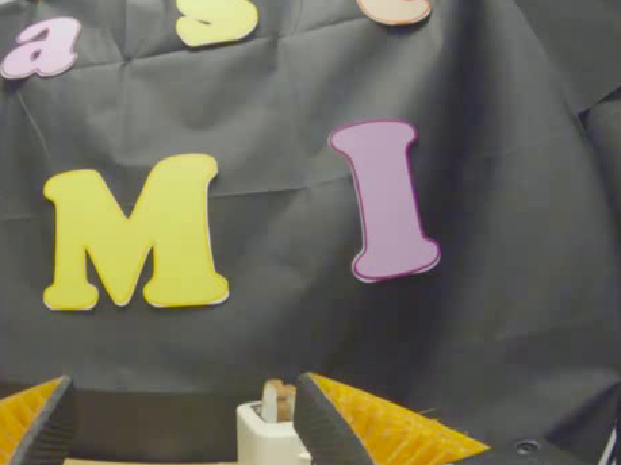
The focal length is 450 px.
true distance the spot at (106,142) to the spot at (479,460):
87.3cm
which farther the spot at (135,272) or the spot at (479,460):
The spot at (135,272)
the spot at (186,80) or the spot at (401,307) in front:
The spot at (401,307)
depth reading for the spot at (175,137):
79.3cm
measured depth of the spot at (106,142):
79.4cm
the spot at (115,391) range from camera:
64.8cm
